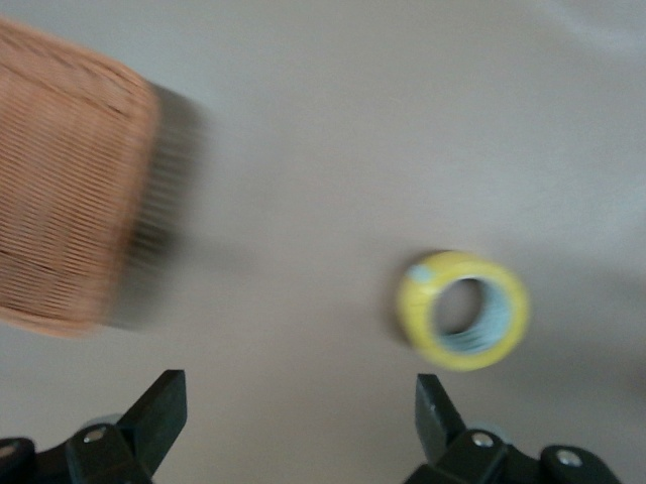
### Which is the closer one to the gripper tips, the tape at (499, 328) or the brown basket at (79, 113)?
The tape.

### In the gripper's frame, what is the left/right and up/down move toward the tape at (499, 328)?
Right by 183 mm / down by 40 mm.

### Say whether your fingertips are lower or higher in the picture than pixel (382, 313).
Lower.

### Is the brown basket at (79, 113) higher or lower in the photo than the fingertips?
Higher.

